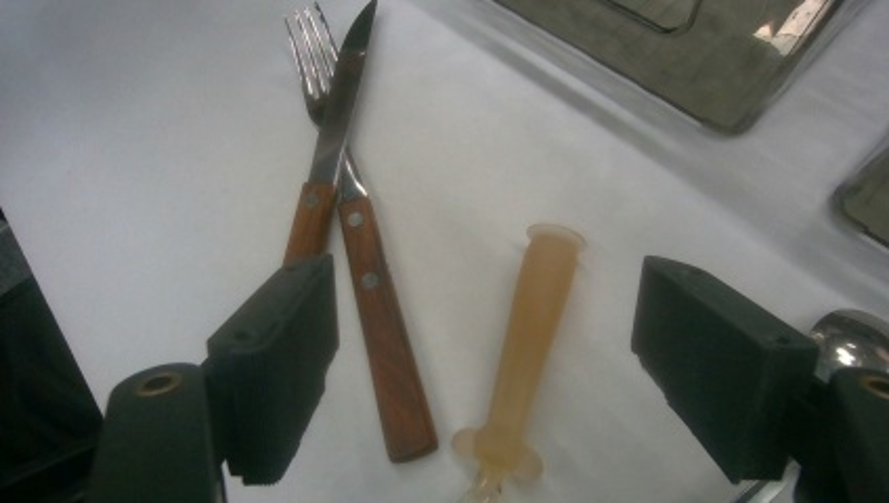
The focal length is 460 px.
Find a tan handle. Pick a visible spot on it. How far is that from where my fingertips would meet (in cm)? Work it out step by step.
Where the fingertips would meet: at (479, 278), depth ≈ 11.2 cm
Tan handle: at (405, 418), depth ≈ 14.5 cm
Forward = object depth - fingertip depth = 14.5 - 11.2 = 3.3 cm
Right of the fingertips ≈ -2.1 cm
Down from the fingertips ≈ 4.7 cm
Distance = √(forward² + right² + down²) = √(3.3² + (-2.1)² + 4.7²) = 6.1 cm
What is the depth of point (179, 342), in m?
0.179
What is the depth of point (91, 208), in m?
0.213
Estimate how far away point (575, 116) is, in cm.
19.1
